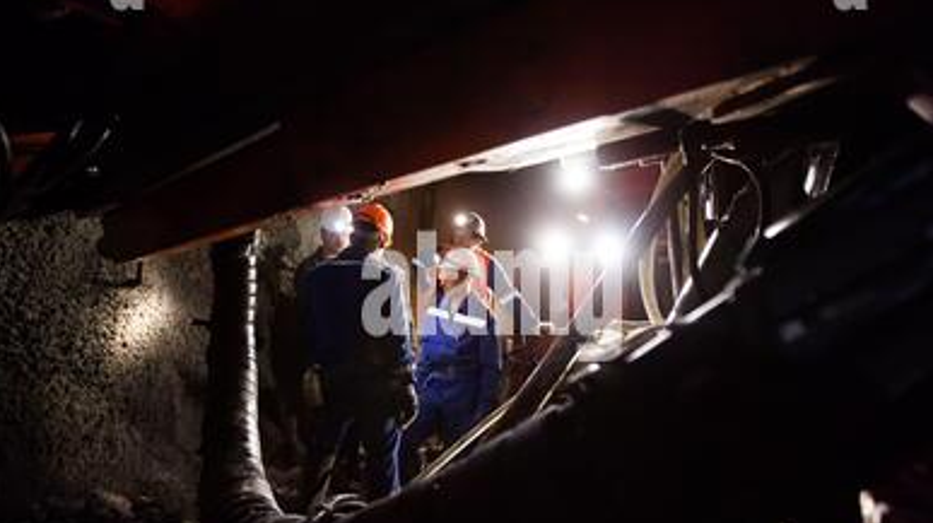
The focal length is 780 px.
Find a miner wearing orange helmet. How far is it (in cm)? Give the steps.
Location: (362, 348)
Edge pixels: (355, 210), (372, 497)
Size in pixels = √((372 − 355)² + (497 − 210)²) = 288 px
Physical size ≈ 157.9 cm
Depth = focal length × physical size / size in pixels = 780 × 157.9 / 288 = 427.6 cm
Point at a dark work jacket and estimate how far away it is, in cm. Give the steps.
Location: (348, 312)
Edge pixels: (333, 259), (379, 377)
Size in pixels = √((379 − 333)² + (377 − 259)²) = 127 px
Physical size ≈ 69.4 cm
Depth = focal length × physical size / size in pixels = 780 × 69.4 / 127 = 426.2 cm
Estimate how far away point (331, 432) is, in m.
4.334
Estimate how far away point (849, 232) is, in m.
1.387
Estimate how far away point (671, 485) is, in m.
1.414
